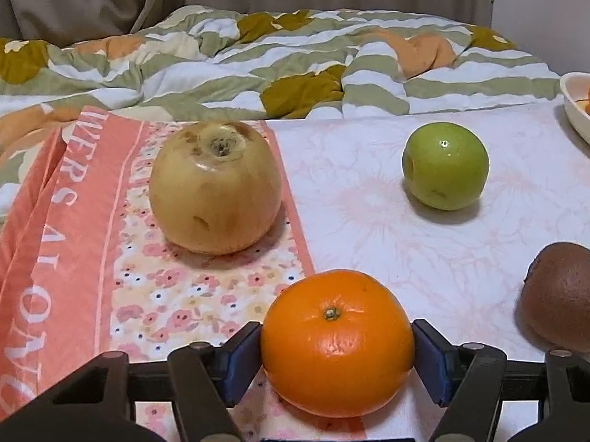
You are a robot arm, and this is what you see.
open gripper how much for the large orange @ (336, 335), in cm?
Roughly 5.3 centimetres.

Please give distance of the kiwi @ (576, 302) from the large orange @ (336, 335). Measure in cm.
Roughly 11.0 centimetres.

